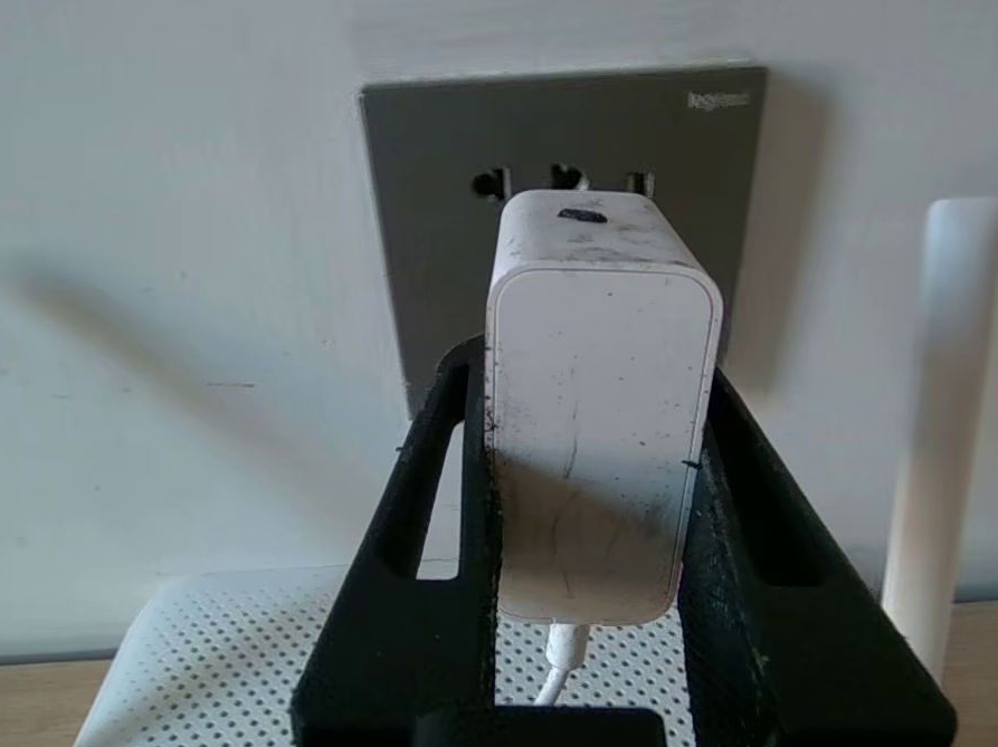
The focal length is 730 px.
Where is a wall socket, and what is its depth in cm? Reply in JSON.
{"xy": [644, 132], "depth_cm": 16.2}
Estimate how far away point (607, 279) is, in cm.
8.8
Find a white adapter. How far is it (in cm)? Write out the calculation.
Pixel: (605, 297)
Edges: (486, 400), (705, 415)
Size in the image = √((705 - 486)² + (415 - 400)²) = 220 px
Actual size ≈ 2.9 cm
Distance from the camera = focal length · actual size / size in the image = 730 · 2.9 / 220 = 9.6 cm
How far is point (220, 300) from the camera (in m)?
0.188
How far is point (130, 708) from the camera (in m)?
0.217
